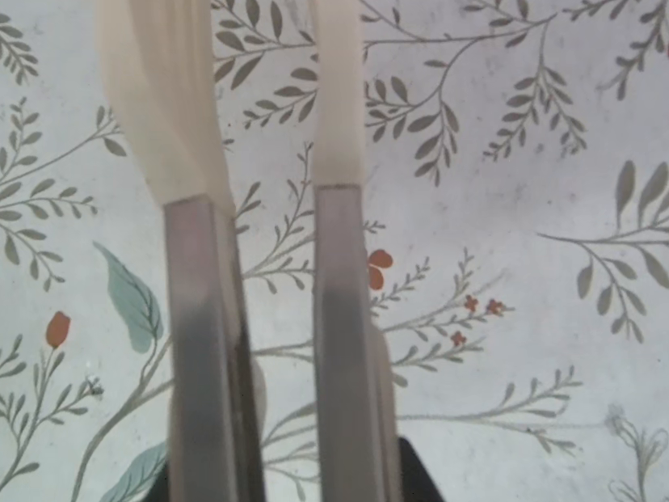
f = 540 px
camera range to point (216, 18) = 151 millimetres
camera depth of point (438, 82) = 156 millimetres
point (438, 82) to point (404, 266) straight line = 51 millimetres
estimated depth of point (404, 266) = 163 millimetres
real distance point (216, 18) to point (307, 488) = 132 millimetres
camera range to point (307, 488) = 170 millimetres
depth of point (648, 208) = 163 millimetres
